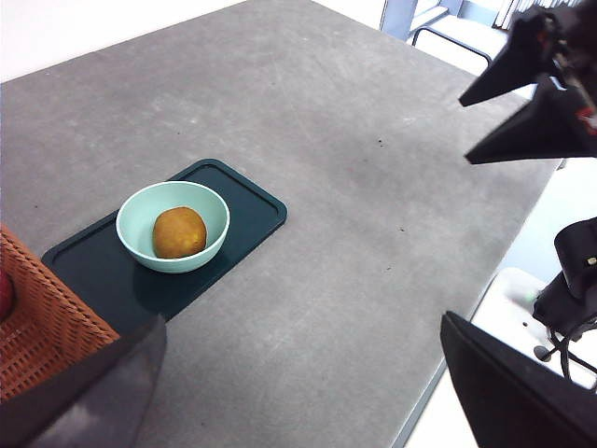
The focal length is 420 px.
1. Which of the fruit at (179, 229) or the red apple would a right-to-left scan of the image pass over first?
the fruit
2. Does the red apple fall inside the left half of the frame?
yes
